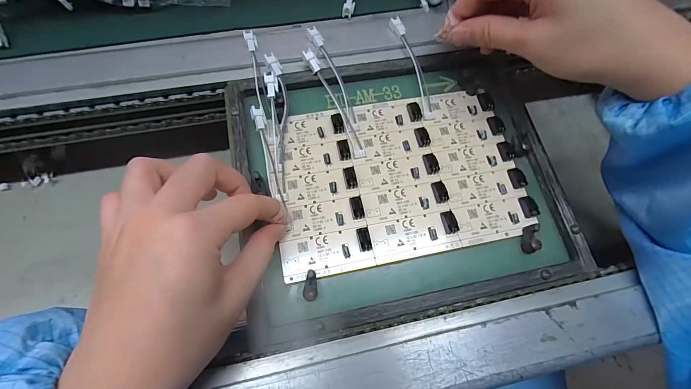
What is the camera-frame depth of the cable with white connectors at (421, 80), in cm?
27.3
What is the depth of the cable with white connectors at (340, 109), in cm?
25.7
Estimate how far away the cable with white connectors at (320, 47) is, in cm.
26.3
